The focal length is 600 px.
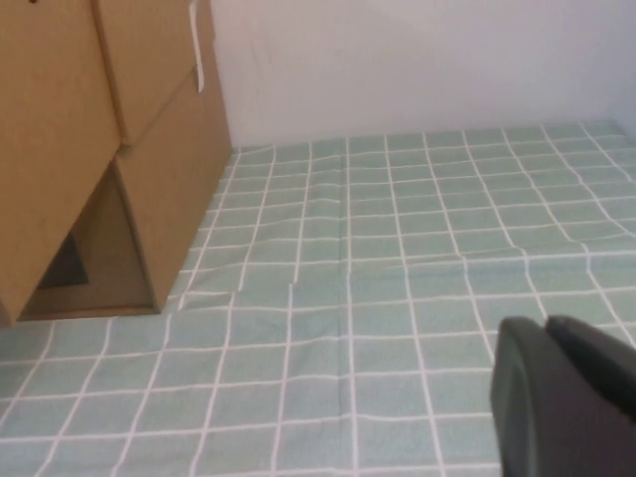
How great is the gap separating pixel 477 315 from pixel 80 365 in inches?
11.71

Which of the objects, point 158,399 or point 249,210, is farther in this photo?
point 249,210

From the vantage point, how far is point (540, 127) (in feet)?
2.45

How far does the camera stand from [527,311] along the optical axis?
44.8 cm

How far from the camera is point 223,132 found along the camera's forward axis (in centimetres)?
73.0

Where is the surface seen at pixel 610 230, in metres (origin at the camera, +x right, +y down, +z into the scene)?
(0.265, -0.013, 0.534)

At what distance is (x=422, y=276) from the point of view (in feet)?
1.64

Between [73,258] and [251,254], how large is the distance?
157 mm

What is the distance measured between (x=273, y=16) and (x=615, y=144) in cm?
41.3

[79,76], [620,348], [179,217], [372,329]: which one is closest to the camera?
[620,348]

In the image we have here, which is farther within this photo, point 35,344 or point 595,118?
point 595,118

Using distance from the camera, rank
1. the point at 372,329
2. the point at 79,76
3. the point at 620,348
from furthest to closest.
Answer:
1. the point at 372,329
2. the point at 79,76
3. the point at 620,348

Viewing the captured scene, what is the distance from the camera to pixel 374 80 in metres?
0.73

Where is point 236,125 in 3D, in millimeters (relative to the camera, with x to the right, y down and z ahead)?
(-94, -152, 763)

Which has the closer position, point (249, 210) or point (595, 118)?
point (249, 210)

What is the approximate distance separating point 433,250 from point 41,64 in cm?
34.4

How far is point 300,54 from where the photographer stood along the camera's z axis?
711 millimetres

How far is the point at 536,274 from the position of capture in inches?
19.17

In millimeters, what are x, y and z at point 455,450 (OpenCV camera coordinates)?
(84, 118, 347)

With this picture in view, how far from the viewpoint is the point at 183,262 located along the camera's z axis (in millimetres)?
557

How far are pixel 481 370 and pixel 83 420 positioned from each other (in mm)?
265

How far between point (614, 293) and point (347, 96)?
0.40 m

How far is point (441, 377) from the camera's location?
399mm
